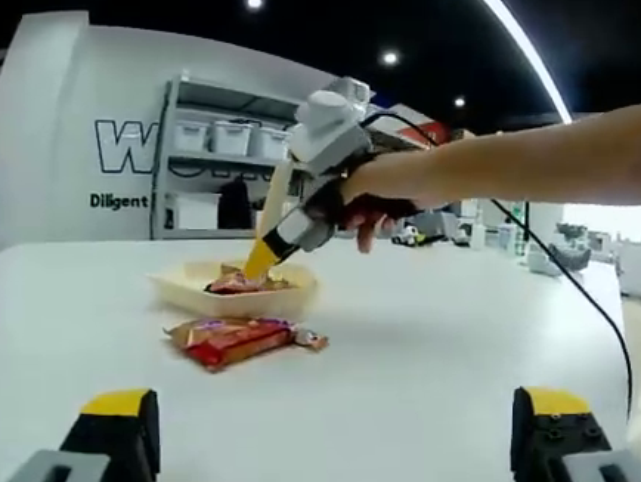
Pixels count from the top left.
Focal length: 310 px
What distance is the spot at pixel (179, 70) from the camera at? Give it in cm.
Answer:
Its depth is about 236.3 centimeters.
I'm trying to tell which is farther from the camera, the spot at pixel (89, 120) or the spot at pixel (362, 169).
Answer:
The spot at pixel (89, 120) is further away.
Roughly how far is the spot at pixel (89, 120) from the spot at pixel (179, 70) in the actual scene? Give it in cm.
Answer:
93.9 centimeters or so.
